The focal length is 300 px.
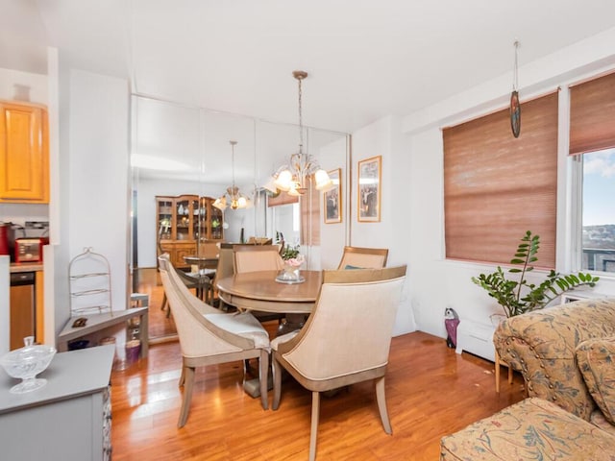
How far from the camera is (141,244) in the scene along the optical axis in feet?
10.0

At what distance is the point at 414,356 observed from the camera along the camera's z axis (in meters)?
2.81

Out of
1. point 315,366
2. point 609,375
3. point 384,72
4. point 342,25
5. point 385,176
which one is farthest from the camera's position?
point 385,176

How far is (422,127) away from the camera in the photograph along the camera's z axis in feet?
11.0

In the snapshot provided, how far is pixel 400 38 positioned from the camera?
210cm

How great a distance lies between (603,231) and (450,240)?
4.00 feet

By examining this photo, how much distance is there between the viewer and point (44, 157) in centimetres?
221

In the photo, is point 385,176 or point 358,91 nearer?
point 358,91

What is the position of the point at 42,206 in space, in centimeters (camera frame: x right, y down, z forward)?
(-212, -20, 238)

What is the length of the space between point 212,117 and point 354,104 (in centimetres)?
159

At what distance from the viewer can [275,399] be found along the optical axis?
6.35 feet

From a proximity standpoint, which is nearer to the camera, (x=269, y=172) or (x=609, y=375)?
(x=609, y=375)

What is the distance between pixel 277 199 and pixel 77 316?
2362 mm

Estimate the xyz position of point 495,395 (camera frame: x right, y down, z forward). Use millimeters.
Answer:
(1348, 1182, 2137)

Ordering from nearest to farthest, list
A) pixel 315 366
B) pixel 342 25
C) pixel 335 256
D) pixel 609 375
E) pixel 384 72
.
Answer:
pixel 609 375 < pixel 315 366 < pixel 342 25 < pixel 384 72 < pixel 335 256

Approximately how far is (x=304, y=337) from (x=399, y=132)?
2878 millimetres

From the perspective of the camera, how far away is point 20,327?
2.01 metres

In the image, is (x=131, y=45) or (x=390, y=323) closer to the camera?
(x=390, y=323)

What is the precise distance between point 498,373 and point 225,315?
208 cm

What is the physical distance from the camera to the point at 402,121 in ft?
11.7

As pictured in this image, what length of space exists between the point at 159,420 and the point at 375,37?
9.48 ft

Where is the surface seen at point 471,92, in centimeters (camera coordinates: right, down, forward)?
(155, -130, 282)

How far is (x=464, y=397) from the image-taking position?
212cm
